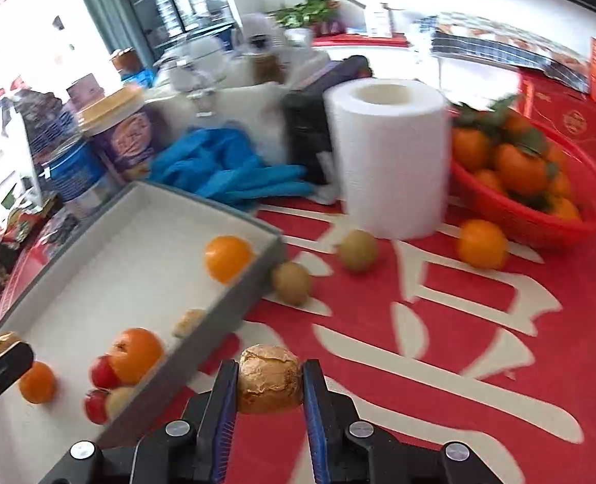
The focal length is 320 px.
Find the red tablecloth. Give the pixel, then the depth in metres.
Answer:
(498, 373), 0.142 metres

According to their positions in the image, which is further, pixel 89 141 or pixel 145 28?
pixel 145 28

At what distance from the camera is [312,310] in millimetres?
196

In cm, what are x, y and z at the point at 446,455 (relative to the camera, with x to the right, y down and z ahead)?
(3.9, 5.1, 6.0)

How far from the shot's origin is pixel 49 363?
19.6 cm

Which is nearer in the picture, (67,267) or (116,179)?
(67,267)

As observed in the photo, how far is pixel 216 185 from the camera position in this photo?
0.864 ft

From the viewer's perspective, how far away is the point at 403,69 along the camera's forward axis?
1308mm

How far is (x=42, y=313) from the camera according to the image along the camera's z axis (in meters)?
0.242

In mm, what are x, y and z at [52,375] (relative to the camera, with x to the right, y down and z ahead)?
(-193, 98, 176)

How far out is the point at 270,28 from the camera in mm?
230

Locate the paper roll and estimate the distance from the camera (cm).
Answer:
(390, 158), 18.4 cm

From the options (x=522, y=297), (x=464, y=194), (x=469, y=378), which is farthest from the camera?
(x=464, y=194)

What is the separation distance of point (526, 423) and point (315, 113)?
0.826 ft

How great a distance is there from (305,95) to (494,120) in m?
0.148

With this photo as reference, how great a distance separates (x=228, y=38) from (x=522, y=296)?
2.003 metres

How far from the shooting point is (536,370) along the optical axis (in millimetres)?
136

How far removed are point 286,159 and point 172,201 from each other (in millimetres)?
111

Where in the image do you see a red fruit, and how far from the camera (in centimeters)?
[103,373], 16.3 centimeters

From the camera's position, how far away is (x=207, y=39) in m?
0.244
